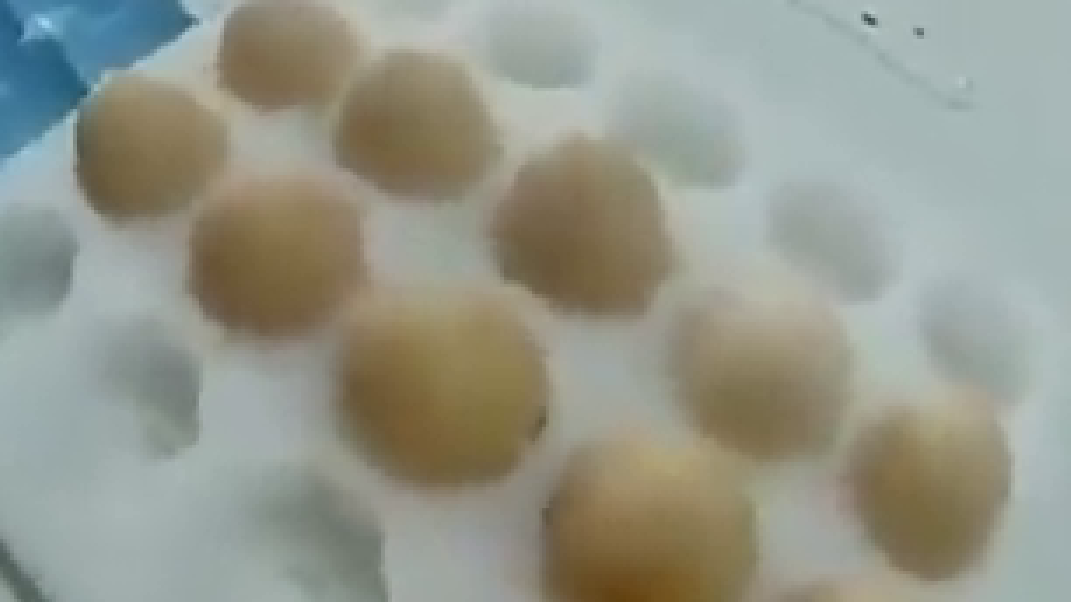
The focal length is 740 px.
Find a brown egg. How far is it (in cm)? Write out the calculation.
Position in the image: (652, 519)
Opposite edges: (547, 540), (757, 540)
Size in pixels = 757 - 547 = 210 px
True size ~ 4.0 cm
Distance = focal length * true size / size in pixels = 740 * 4.0 / 210 = 14.1 cm
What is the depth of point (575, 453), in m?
0.15
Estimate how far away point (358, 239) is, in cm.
16.7
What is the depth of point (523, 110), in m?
0.20
